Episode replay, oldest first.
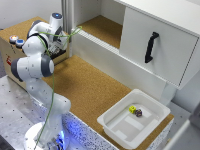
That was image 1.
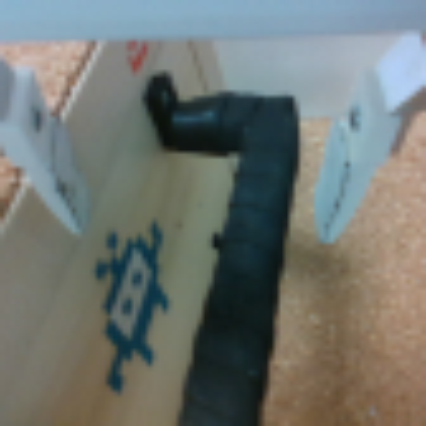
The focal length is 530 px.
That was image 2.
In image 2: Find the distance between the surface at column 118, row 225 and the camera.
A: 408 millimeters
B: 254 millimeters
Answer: B
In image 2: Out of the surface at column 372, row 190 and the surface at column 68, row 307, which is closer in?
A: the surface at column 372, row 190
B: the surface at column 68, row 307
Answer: B
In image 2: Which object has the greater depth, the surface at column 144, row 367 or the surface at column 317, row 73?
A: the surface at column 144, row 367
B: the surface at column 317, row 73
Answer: B
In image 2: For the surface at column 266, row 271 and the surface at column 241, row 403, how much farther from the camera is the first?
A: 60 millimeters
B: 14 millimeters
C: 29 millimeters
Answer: C
